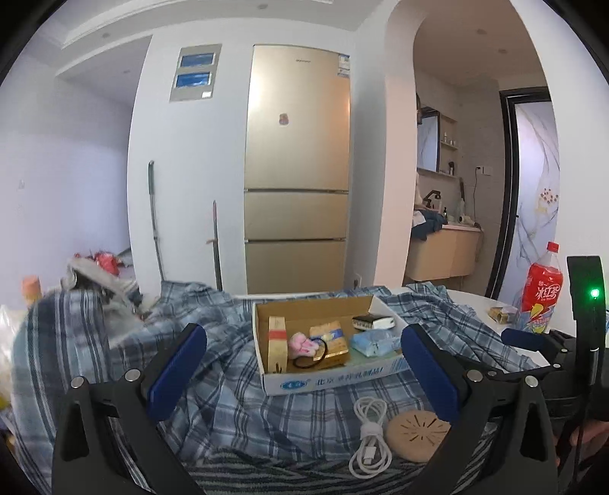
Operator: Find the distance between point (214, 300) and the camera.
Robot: 45.5 centimeters
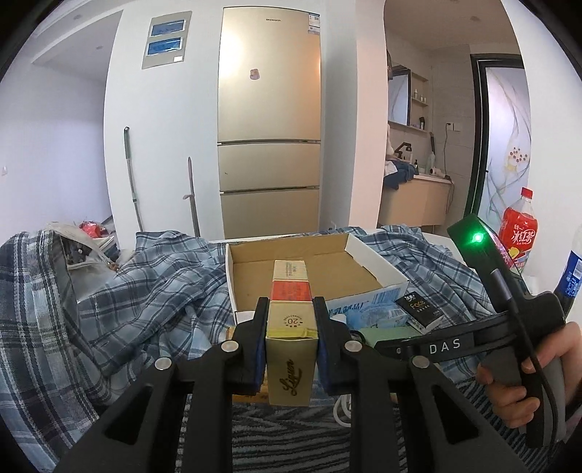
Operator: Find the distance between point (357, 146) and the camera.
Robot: 118.7 centimeters
